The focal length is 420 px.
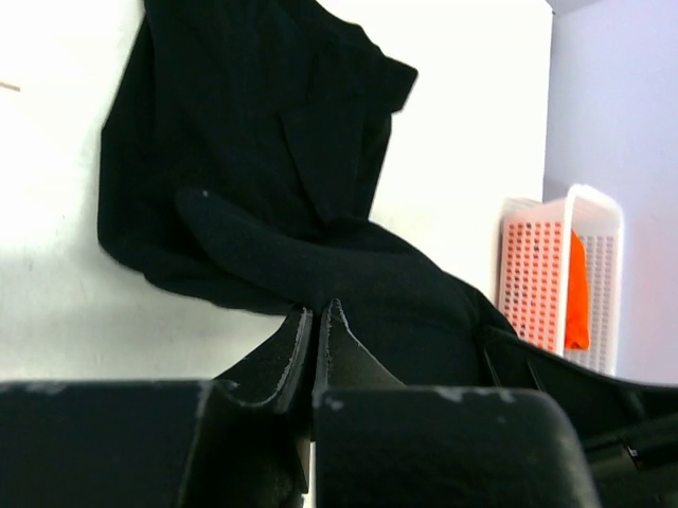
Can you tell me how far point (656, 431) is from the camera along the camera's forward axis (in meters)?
0.190

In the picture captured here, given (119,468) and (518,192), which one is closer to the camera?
(119,468)

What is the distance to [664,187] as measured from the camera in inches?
24.82

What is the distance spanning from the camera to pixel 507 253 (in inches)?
23.54

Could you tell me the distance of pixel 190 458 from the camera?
30 mm

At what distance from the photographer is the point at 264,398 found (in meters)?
0.066

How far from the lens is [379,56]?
1.347 feet

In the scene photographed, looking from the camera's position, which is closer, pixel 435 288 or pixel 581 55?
pixel 435 288

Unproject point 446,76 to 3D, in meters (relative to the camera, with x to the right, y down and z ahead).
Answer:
(0.135, -0.224, 0.509)

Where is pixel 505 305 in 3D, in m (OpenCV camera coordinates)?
(0.243, 0.067, 0.598)

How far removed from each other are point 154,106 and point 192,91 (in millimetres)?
29

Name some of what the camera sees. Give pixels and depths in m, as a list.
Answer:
- basket (592, 217): 0.654 m

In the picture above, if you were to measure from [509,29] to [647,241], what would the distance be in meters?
0.393

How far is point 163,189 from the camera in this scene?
283mm

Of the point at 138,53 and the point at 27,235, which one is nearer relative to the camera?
the point at 27,235

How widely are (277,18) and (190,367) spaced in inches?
11.15

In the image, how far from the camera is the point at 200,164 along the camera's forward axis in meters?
0.299

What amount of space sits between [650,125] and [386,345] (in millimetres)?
662
